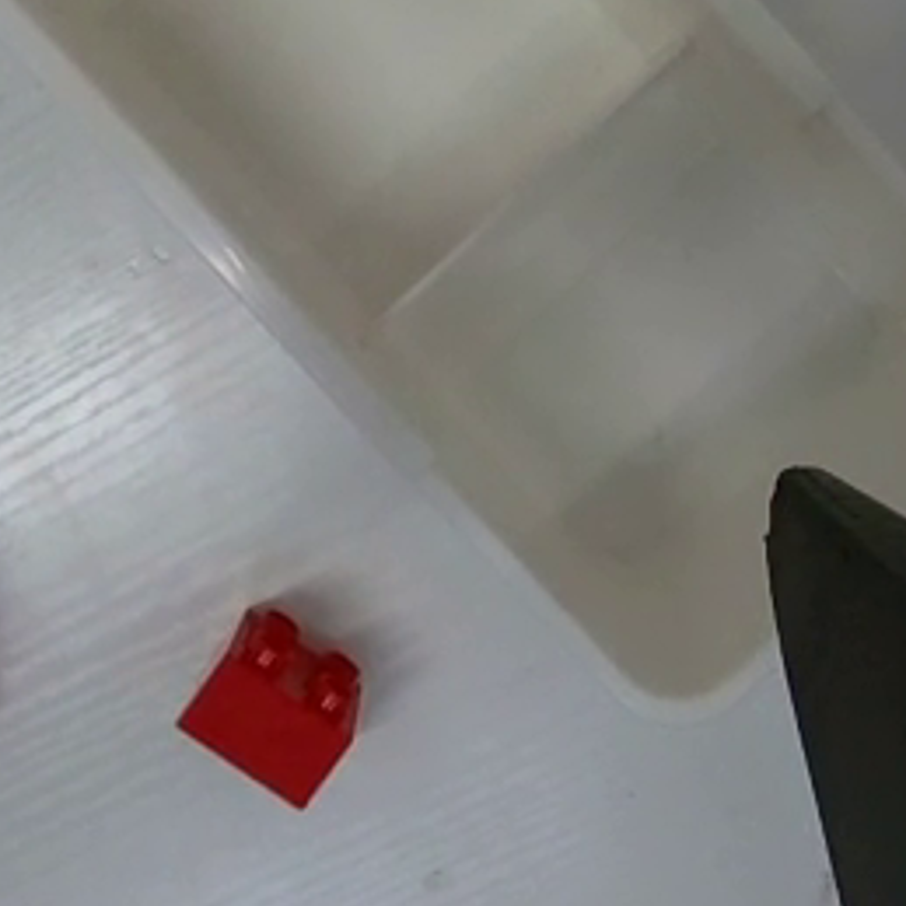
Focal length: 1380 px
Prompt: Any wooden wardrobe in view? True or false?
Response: false

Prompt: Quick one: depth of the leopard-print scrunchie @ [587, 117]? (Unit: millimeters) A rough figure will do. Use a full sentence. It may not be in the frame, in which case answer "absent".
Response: absent

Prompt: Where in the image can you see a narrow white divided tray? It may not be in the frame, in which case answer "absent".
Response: [393, 19]

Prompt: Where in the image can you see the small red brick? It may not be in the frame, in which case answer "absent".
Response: [278, 704]

